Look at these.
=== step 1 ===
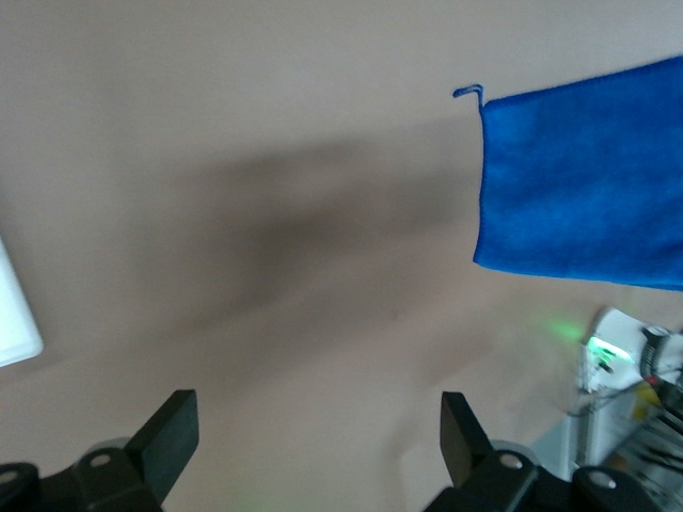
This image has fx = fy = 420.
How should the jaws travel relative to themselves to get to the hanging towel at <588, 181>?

176 millimeters right, 105 millimeters up, 126 millimeters forward

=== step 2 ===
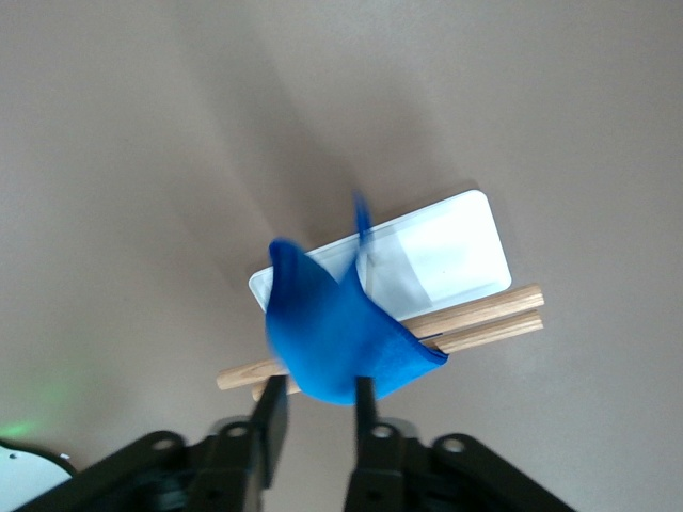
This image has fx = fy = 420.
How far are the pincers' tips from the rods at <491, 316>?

154 millimeters

